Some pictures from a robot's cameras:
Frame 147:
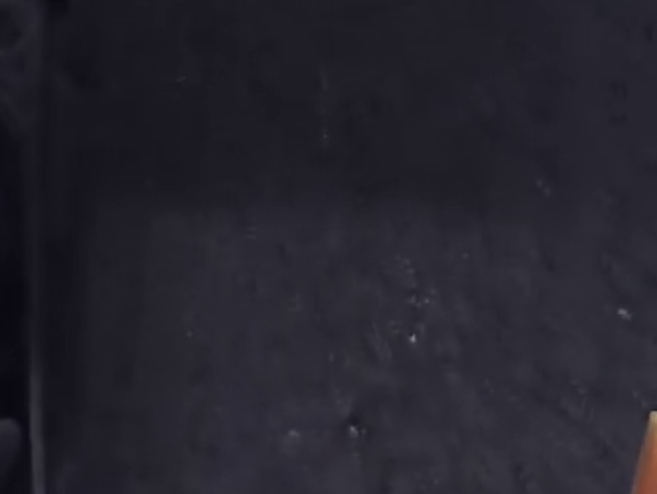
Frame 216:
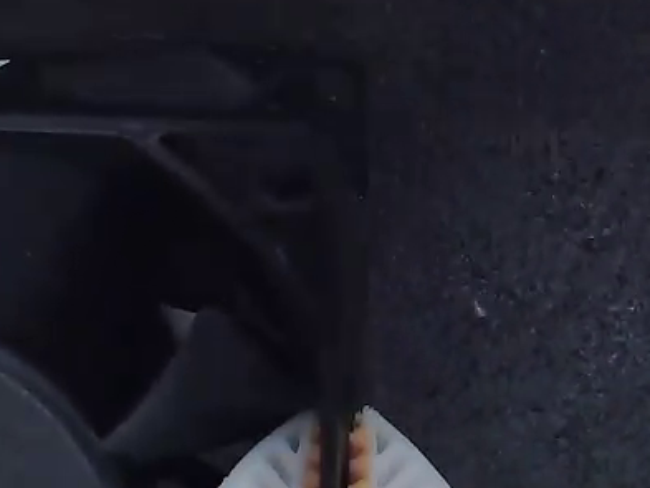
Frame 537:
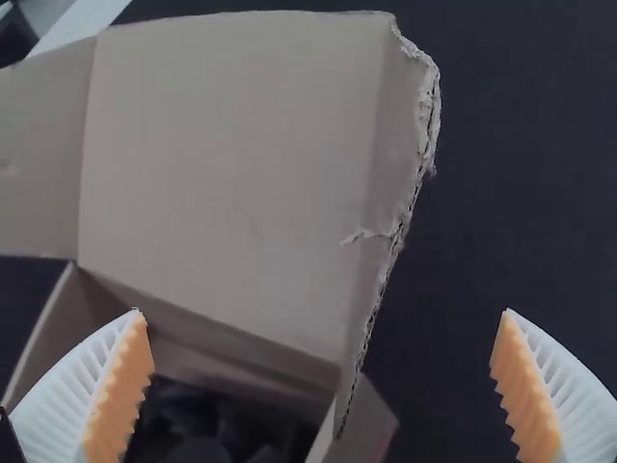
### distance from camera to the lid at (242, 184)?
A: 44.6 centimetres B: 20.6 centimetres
B

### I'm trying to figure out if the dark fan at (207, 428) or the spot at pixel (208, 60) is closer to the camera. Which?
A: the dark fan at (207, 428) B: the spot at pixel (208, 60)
B

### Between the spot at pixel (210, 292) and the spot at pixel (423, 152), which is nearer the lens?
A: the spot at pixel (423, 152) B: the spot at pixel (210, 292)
A

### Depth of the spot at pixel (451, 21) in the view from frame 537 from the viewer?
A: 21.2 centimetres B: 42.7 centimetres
B

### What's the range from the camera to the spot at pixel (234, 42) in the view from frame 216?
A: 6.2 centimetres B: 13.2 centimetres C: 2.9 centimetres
B

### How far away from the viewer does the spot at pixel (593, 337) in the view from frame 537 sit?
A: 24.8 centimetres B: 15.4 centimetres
A

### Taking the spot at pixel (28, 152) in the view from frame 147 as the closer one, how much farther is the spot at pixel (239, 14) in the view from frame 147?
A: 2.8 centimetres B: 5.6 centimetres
A

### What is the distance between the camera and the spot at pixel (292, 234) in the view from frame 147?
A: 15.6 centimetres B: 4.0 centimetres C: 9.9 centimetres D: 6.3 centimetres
A

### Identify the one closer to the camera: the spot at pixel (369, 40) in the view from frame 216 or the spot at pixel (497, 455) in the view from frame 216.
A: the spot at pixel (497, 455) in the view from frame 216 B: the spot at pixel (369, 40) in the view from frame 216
B

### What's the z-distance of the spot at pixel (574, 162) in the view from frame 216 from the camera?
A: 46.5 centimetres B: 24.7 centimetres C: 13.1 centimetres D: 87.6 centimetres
C

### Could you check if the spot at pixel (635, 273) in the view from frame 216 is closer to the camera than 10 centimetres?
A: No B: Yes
A

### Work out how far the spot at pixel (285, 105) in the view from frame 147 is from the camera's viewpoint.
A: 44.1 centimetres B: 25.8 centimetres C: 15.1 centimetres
C

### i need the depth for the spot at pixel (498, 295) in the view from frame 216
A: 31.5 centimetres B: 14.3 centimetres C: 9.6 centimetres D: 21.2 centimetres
B

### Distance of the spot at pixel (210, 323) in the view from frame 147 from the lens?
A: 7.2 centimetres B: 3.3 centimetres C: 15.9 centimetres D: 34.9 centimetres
C

